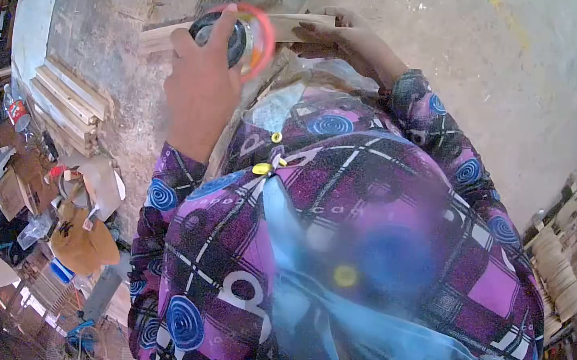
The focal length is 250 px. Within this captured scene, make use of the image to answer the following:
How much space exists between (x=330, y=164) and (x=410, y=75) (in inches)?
7.00

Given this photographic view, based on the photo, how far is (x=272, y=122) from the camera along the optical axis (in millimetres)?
274

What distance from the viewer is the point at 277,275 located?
0.132 metres

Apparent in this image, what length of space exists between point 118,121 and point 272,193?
18.82 inches

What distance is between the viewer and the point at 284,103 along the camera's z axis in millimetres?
290

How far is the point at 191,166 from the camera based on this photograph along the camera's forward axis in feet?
0.782

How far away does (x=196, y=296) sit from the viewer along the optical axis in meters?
0.143

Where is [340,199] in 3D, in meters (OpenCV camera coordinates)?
(0.031, 0.011, 0.144)

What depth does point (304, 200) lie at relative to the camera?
5.79 inches

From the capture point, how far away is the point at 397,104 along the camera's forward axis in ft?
0.869

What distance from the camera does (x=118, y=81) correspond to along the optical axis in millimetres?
385

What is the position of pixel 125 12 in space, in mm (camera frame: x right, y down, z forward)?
(-306, -304, 294)

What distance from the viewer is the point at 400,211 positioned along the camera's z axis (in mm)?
133

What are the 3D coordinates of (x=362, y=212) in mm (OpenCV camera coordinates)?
(43, 19, 137)

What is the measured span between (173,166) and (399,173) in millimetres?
211
